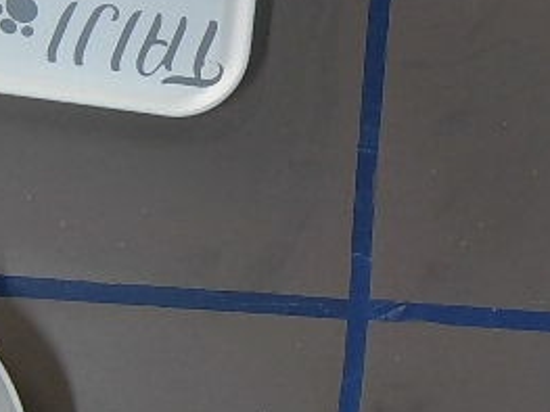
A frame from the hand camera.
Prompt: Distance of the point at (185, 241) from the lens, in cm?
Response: 46.9 cm.

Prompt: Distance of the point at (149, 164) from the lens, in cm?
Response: 46.9 cm.

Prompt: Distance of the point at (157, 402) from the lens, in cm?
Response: 47.1 cm.

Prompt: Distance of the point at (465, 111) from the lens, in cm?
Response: 46.5 cm.

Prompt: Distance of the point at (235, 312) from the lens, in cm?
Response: 46.9 cm.

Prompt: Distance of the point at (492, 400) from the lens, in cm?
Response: 46.6 cm.

